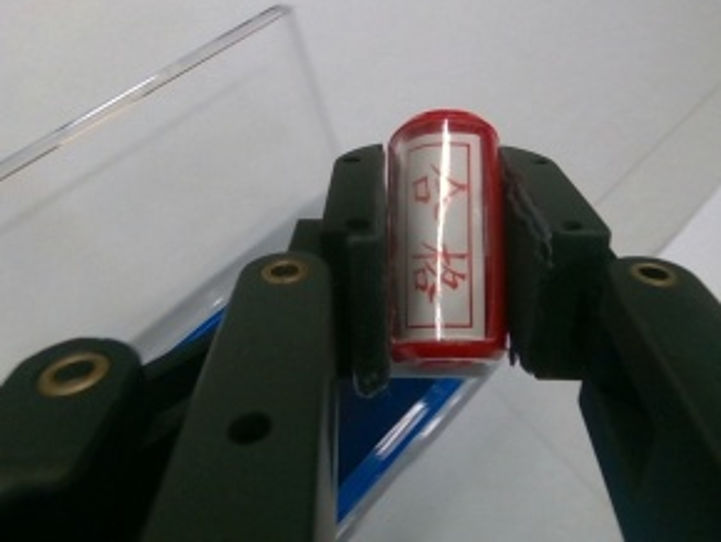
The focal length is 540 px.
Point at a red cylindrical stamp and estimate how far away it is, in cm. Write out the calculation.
Pixel: (443, 180)
Edges: (446, 110), (446, 369)
Size in the image = 369 - 110 = 259 px
Real size ≈ 4.9 cm
Distance from the camera = focal length × real size / size in the image = 540 × 4.9 / 259 = 10.2 cm
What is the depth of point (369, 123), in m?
0.265
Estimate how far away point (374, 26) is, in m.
0.296
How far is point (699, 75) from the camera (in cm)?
30.5
